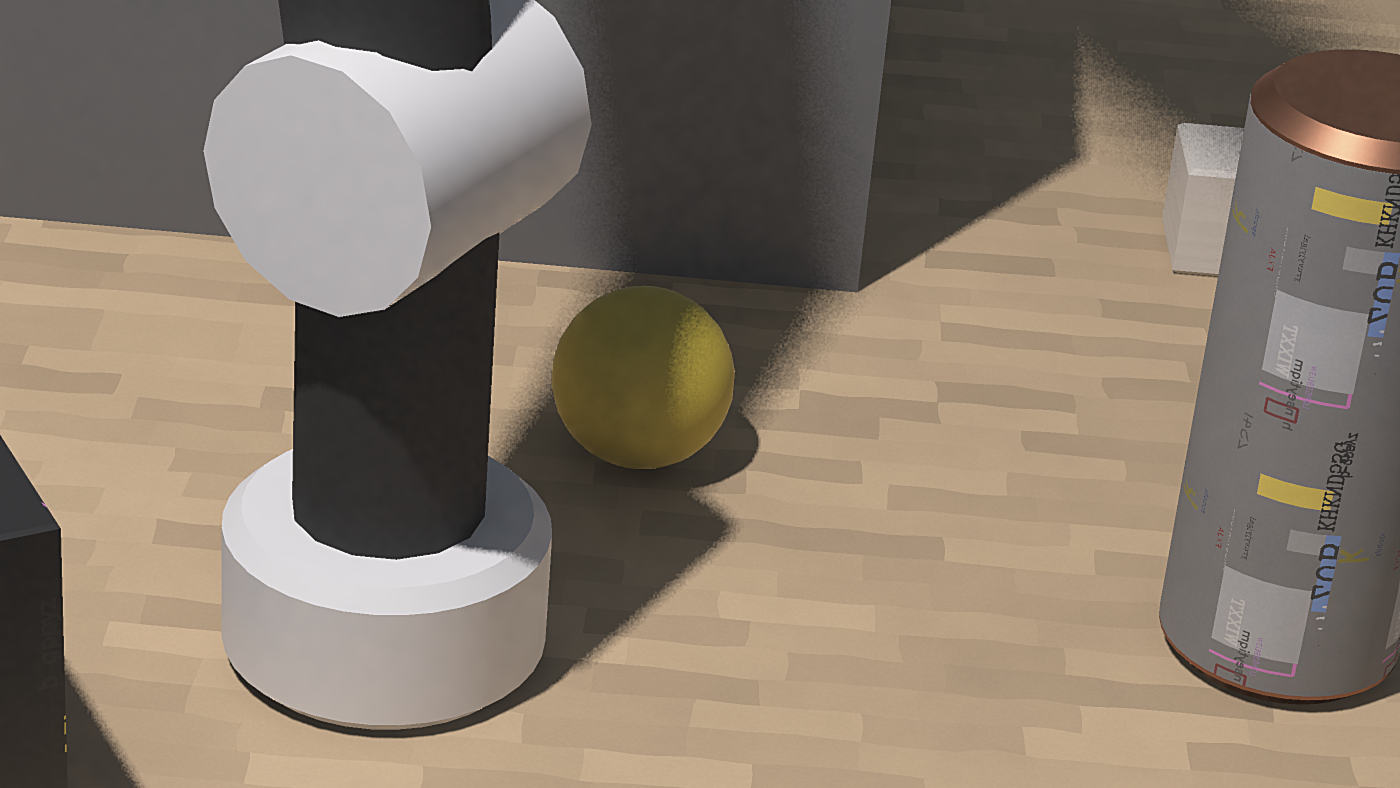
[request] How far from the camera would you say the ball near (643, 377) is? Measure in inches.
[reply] 28.8 in
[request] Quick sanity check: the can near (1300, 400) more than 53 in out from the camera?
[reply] No
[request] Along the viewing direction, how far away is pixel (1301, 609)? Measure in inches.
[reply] 26.7 in
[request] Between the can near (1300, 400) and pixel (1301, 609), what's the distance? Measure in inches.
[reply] 2.0 in
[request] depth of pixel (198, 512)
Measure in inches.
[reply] 28.6 in
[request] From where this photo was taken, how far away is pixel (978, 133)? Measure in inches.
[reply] 36.9 in
